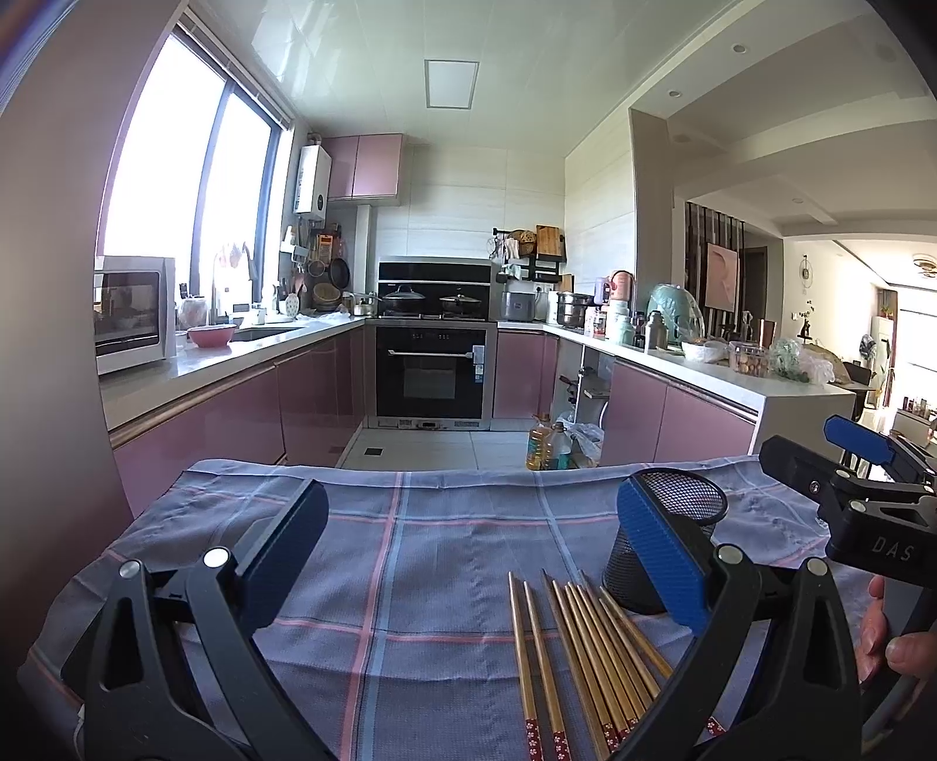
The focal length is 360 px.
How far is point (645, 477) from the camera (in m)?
0.27
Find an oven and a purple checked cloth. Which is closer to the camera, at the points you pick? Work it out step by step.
Oven: at (431, 376), depth ≈ 245.7 cm
Purple checked cloth: at (388, 643), depth ≈ 19.1 cm
Depths: 19.1 < 245.7
Closer to the camera: purple checked cloth
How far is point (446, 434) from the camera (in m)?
2.48
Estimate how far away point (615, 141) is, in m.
1.77
